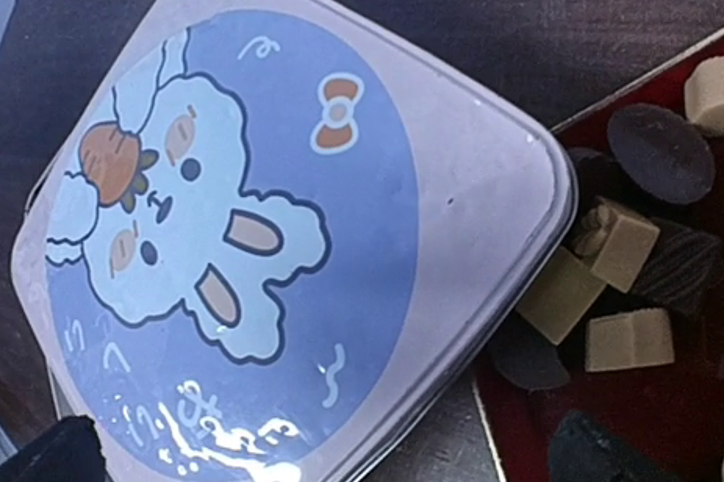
Does the left side of the frame lie nearer to the chocolate located at [660, 149] than the right side does?

No

Which side edge of the frame is the tan cube located at [563, 290] closest to: right or left?

Right

